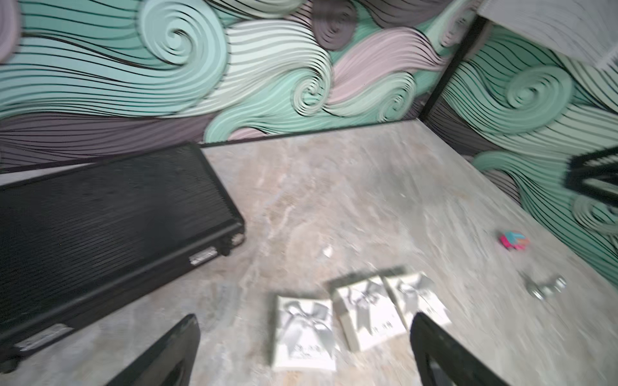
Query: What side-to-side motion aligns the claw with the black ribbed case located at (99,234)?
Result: left by 259 millimeters
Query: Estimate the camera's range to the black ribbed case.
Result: 273 millimeters
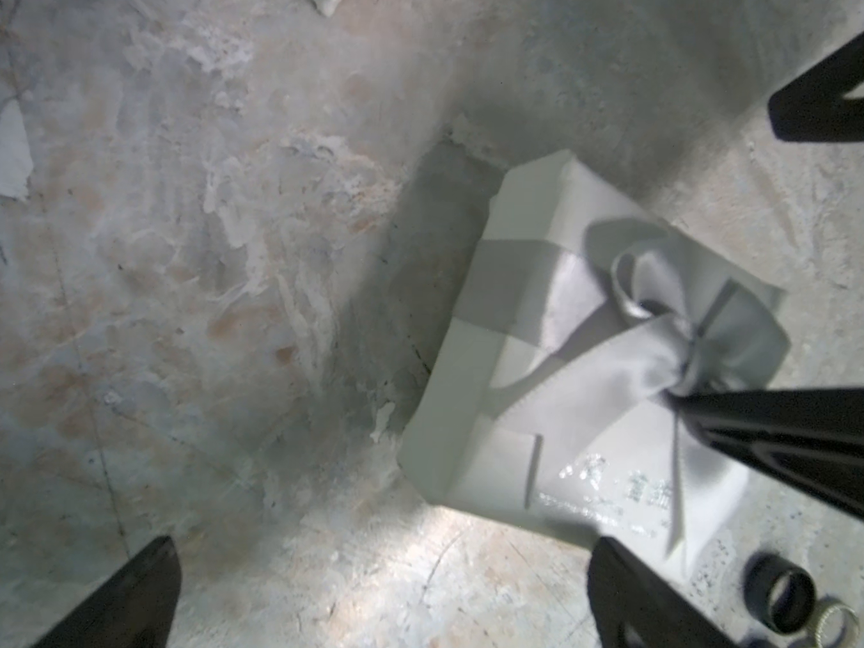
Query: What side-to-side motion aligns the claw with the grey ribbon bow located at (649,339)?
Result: right by 62 millimeters
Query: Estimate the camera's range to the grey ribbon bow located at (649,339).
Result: 101 millimeters
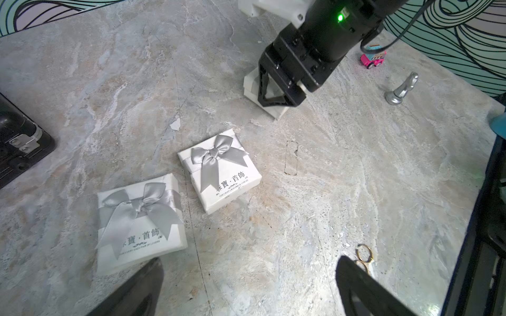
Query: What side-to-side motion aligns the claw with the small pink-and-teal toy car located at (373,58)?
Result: right by 253 millimeters
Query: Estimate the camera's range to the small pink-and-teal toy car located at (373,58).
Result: 362 millimeters
